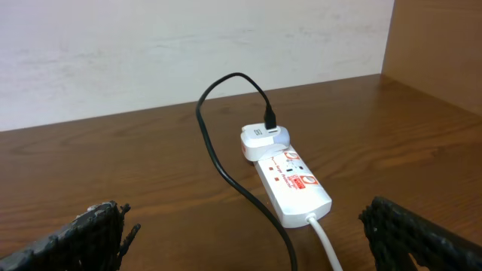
Input: Am I, at my fingertips, closer than 400 mm to the white adapter at pixel (265, 142)? True or false?
Output: true
